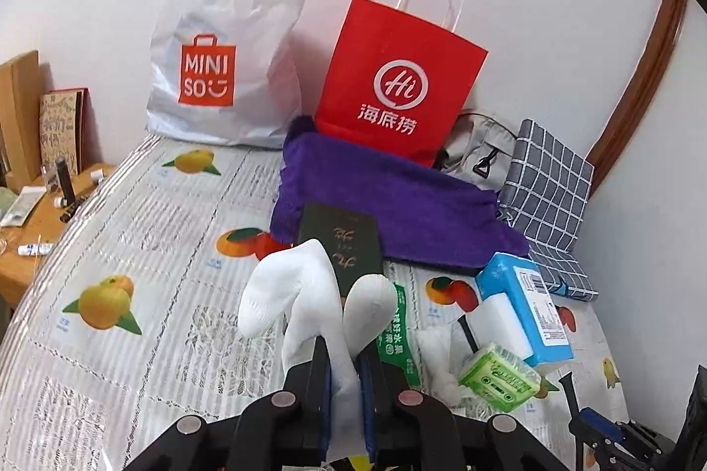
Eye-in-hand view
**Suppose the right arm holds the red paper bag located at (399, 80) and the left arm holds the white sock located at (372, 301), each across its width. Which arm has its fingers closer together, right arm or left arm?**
left arm

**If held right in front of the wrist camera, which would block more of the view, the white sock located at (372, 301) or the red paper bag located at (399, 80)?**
the red paper bag

